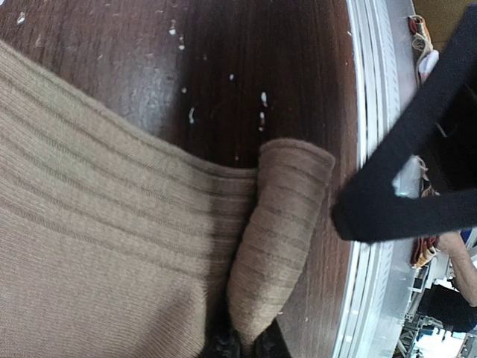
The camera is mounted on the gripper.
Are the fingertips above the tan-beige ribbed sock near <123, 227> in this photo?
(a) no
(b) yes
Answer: a
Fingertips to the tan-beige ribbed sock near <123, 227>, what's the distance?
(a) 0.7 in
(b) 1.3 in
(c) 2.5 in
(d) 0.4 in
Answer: c
